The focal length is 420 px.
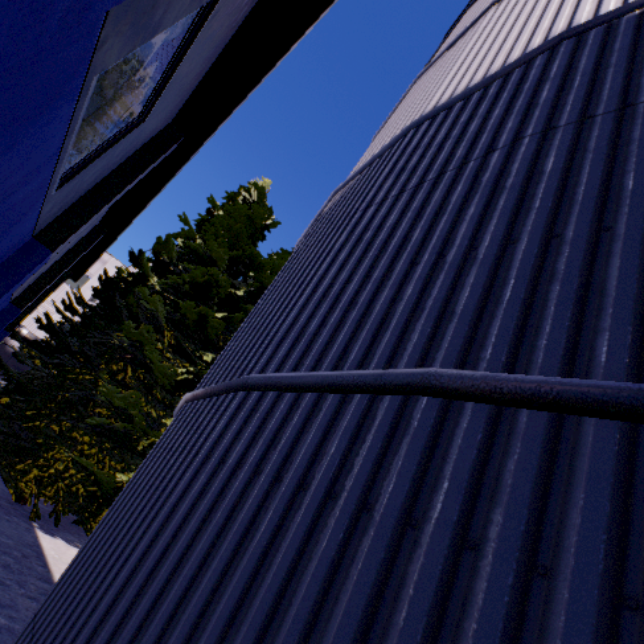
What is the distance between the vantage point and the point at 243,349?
11.6 feet

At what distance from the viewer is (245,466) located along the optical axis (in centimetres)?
213

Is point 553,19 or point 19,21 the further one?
point 553,19

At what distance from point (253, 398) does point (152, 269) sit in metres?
14.7

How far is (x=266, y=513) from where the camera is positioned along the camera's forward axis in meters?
1.78

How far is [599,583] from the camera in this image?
950 mm

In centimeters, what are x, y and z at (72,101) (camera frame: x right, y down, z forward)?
(-286, -255, 500)

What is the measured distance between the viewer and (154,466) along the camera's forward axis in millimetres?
3308

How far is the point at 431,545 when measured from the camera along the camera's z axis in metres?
1.22

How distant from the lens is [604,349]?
1.30 metres

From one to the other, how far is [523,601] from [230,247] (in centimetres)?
1619

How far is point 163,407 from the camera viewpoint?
14.5 m

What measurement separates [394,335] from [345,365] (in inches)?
11.7

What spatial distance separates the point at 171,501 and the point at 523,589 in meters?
1.94

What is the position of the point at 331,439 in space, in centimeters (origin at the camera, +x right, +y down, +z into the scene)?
(4, 50, 180)

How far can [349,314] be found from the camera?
8.03 feet

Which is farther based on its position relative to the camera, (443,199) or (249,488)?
(443,199)

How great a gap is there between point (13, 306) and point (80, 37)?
17.5 meters

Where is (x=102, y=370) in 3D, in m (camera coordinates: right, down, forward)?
(-6.00, 1.34, 12.03)

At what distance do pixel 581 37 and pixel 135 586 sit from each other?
14.3ft

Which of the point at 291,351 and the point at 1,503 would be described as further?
the point at 1,503

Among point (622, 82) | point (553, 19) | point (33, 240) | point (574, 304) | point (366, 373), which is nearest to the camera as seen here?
point (574, 304)

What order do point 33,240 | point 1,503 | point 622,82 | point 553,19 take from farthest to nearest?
point 1,503 > point 33,240 > point 553,19 > point 622,82
